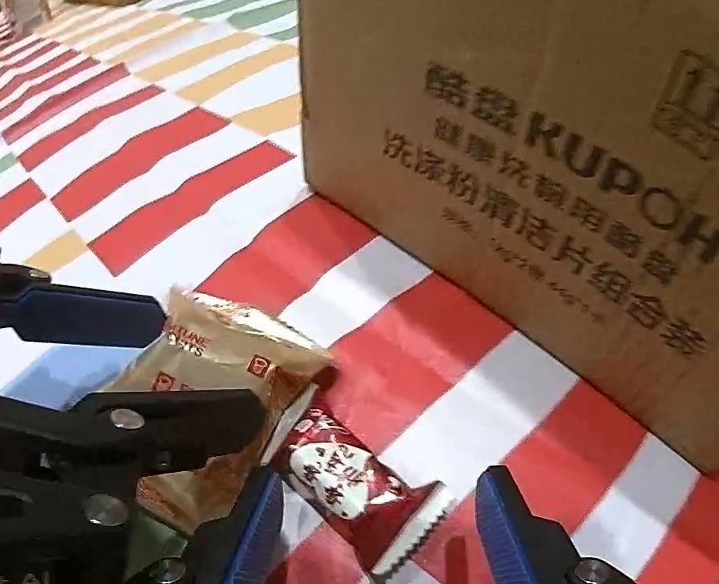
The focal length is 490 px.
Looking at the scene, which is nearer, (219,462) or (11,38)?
(219,462)

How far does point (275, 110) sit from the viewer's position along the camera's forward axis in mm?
301

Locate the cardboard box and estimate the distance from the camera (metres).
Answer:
(611, 133), 0.113 metres

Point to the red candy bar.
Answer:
(353, 490)

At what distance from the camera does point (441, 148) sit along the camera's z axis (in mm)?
164

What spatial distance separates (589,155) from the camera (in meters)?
0.12

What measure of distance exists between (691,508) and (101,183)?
33.6cm

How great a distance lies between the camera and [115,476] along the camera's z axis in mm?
78

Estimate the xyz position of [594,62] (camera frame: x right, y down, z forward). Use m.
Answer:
(0.058, -0.060, 0.105)

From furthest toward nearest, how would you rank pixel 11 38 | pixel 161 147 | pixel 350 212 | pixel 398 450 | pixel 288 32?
1. pixel 11 38
2. pixel 288 32
3. pixel 161 147
4. pixel 350 212
5. pixel 398 450

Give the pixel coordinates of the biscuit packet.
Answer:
(230, 355)

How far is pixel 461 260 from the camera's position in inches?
7.62

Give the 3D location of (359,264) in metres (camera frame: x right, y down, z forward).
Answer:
(0.000, -0.012, 0.216)

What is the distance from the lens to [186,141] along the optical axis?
0.28 m

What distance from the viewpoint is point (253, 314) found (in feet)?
0.55

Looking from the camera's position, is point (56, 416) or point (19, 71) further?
point (19, 71)

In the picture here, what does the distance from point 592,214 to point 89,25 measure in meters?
0.60

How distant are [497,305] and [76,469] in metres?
0.16

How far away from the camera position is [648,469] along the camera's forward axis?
15.6 centimetres
